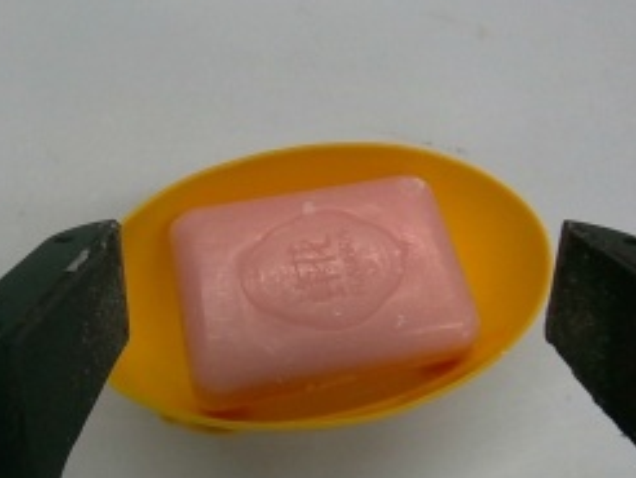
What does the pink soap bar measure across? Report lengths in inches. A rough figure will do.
2 in
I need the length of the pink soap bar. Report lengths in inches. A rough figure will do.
3 in
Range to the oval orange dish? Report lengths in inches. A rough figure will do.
6 in
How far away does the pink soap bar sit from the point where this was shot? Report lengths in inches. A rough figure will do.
6 in
